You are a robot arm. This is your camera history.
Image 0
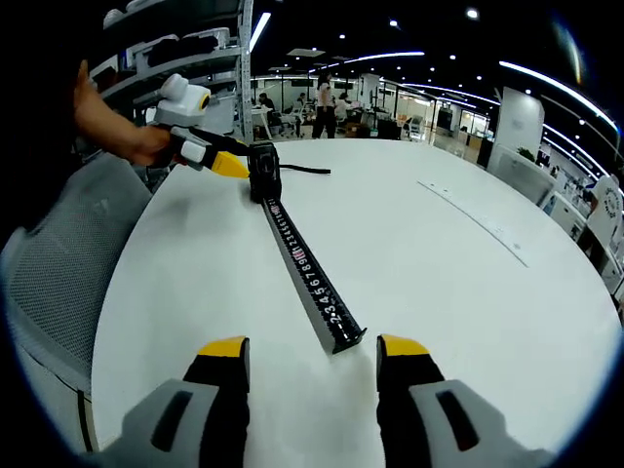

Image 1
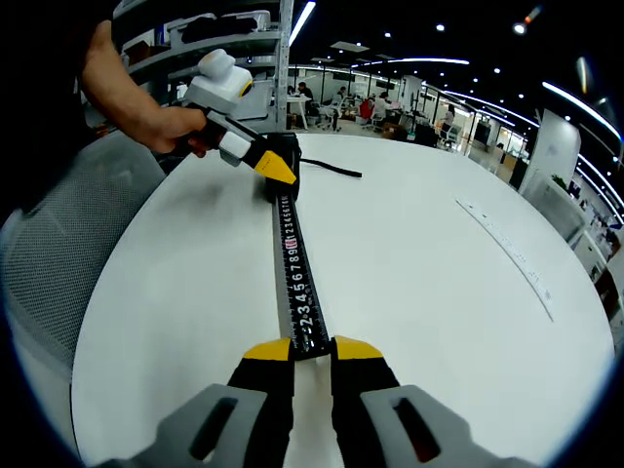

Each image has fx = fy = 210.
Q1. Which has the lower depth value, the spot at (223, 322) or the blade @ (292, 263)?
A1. the spot at (223, 322)

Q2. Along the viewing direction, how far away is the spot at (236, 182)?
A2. 307 mm

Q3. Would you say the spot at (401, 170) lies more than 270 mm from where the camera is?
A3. yes

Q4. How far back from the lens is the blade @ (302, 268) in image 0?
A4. 188 mm

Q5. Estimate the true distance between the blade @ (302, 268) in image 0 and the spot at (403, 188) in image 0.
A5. 284 mm

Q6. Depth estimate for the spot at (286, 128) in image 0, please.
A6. 4234 mm

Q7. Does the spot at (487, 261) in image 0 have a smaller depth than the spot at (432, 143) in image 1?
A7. yes

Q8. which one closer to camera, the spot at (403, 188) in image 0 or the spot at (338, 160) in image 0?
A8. the spot at (403, 188) in image 0

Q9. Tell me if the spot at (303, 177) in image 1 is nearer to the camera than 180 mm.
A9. no

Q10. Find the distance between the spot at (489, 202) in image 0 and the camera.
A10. 370 mm

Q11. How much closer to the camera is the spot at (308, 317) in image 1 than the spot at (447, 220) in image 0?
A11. 157 mm

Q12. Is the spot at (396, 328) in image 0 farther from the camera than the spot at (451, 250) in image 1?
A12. no

